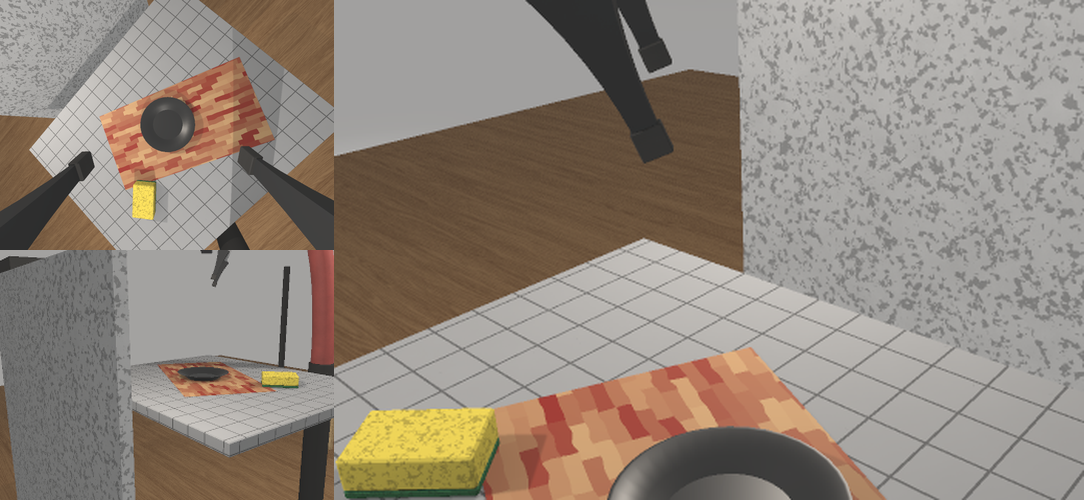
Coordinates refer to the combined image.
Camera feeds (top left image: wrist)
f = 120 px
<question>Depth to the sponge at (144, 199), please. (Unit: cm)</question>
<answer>36.6 cm</answer>
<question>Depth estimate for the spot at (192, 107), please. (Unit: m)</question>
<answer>0.383 m</answer>
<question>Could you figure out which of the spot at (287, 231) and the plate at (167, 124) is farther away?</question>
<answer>the spot at (287, 231)</answer>
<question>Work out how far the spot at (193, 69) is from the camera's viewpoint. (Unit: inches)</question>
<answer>15.1 in</answer>
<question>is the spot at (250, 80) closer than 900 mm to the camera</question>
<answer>yes</answer>
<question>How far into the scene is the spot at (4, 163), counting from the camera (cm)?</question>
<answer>159.0 cm</answer>
